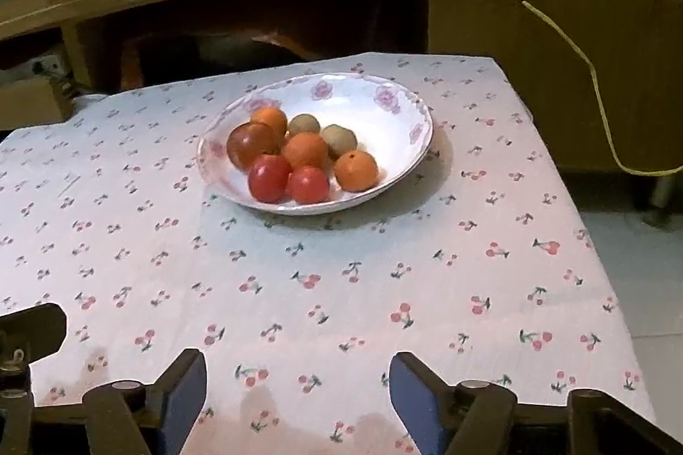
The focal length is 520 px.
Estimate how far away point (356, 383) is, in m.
0.263
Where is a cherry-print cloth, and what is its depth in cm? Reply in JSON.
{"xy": [476, 269], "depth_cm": 30.3}
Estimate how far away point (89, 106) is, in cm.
55.8
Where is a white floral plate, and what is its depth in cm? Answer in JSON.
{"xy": [387, 115], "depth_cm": 41.6}
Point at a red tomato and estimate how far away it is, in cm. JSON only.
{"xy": [267, 178], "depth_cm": 35.6}
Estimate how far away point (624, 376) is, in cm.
23.0
